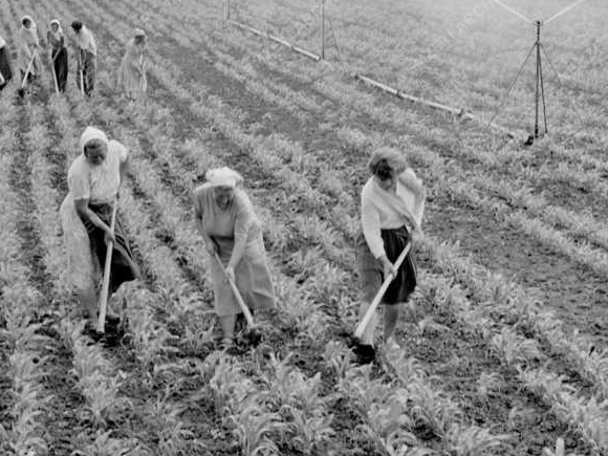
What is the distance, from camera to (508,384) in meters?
7.46

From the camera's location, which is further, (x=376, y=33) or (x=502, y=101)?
(x=376, y=33)

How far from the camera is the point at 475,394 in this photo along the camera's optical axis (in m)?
7.27

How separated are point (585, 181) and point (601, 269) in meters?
3.14

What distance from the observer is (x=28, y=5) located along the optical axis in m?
35.0

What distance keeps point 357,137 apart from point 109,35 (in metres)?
14.6

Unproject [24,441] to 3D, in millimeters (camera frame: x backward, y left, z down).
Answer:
(-6200, 1612, 1233)

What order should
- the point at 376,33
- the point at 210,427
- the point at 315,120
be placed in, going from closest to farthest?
1. the point at 210,427
2. the point at 315,120
3. the point at 376,33

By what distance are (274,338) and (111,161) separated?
5.95ft

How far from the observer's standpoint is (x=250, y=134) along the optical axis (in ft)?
51.7

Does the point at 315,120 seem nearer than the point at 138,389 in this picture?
No

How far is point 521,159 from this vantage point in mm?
14046

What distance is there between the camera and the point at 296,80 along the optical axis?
802 inches

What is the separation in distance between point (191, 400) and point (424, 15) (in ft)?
85.7

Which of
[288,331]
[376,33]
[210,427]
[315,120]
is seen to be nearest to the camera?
[210,427]

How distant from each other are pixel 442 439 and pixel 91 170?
316 centimetres

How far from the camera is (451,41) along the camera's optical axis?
85.3ft

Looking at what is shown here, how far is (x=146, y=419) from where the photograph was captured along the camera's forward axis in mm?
6807

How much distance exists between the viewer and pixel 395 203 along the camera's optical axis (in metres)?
7.47

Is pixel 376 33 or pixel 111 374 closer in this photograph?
pixel 111 374

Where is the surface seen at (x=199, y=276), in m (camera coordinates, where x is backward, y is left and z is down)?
(-9.59, 0.93, 0.43)

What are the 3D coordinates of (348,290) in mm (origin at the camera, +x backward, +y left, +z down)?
(-9334, -385, 543)

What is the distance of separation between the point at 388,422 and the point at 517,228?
5236 mm
